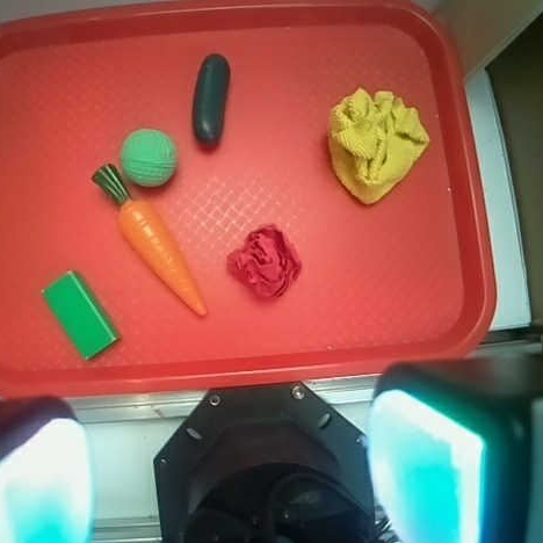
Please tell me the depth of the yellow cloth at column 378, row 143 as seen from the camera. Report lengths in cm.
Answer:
25.4cm
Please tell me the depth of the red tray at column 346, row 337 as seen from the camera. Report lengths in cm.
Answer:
28.3cm
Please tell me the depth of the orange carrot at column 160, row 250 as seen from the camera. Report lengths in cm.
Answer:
26.8cm
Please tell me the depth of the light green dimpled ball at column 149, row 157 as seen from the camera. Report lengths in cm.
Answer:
26.1cm
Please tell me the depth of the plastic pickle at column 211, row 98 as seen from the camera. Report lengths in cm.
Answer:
27.6cm
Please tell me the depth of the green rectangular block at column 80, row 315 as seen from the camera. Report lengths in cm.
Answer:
27.1cm
